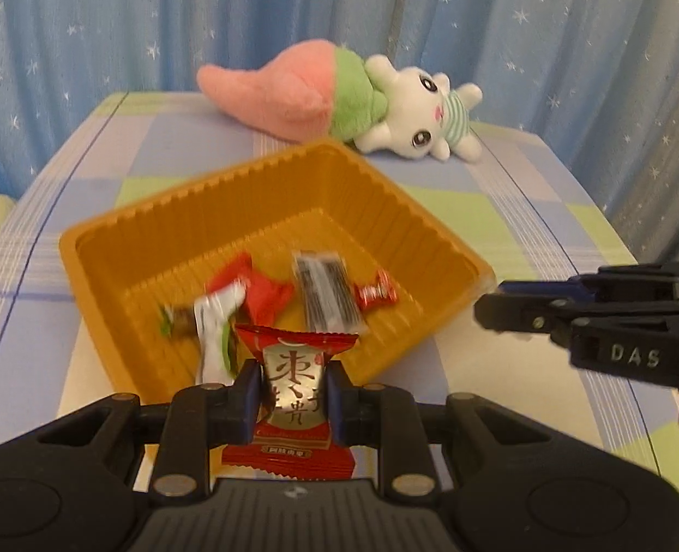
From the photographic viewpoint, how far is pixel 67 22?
489 mm

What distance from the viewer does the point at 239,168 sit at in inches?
13.22

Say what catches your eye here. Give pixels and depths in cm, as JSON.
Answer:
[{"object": "worktop", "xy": [551, 209], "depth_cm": 51.8}, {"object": "grey striped packet", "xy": [328, 296], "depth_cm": 31.6}, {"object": "orange tray", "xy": [420, 209], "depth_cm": 34.3}, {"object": "red packet", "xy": [265, 293], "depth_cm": 30.5}, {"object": "small red sweet", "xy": [377, 296], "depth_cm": 33.4}, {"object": "silver-and-green packet", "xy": [218, 329], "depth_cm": 27.3}]

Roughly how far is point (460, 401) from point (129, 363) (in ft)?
0.674

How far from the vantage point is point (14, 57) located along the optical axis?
491 mm

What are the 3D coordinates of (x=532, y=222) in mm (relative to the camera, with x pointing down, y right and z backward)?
(-67, 251, -484)

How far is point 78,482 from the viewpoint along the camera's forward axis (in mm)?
51

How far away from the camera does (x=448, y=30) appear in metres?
0.648

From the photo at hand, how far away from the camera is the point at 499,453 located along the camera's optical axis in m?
0.068

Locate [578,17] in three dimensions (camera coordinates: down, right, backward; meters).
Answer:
(-0.533, 0.522, -0.616)

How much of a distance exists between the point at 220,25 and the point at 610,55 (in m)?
0.832

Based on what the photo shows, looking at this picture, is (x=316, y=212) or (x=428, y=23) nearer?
(x=316, y=212)

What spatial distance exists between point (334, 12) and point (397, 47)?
0.132 metres

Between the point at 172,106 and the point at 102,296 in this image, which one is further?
the point at 172,106

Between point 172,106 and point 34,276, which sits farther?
point 172,106

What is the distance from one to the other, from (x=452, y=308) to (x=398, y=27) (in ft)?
1.785

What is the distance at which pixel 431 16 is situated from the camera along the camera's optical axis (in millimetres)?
595

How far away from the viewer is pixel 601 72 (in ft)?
2.307
